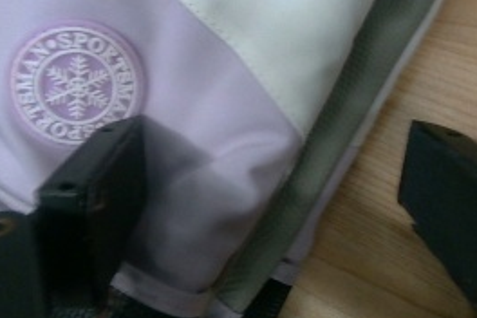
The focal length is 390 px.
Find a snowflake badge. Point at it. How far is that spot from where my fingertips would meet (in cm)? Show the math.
Where the fingertips would meet: pixel (265, 150), depth ≈ 11.2 cm
Snowflake badge: pixel (76, 85), depth ≈ 9.4 cm
Ahead = object depth - fingertip depth = 9.4 - 11.2 = -1.8 cm
Right of the fingertips ≈ -4.7 cm
Down from the fingertips ≈ -1.7 cm
Distance = √(ahead² + right² + down²) = √((-1.8)² + (-4.7)² + (-1.7)²) = 5.3 cm
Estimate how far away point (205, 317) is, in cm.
10.0
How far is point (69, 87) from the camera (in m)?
0.09
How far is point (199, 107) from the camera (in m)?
0.09
